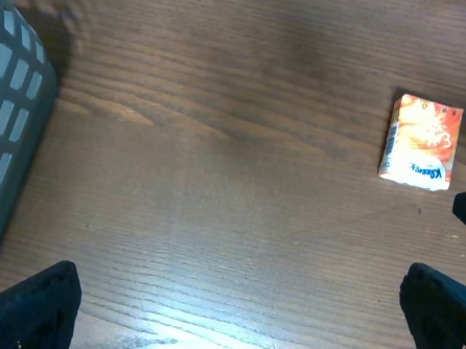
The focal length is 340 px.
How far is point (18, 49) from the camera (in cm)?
24.0
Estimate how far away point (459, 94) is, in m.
0.329
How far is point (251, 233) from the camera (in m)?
0.310
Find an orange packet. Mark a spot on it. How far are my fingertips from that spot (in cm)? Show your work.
Where the fingertips would meet: pixel (235, 282), depth ≈ 9.5 cm
Orange packet: pixel (422, 136), depth ≈ 29.4 cm
Ahead = object depth - fingertip depth = 29.4 - 9.5 = 19.9 cm
Right of the fingertips ≈ 16.1 cm
Down from the fingertips ≈ -5.6 cm
Distance = √(ahead² + right² + down²) = √(19.9² + 16.1² + (-5.6)²) = 26.2 cm
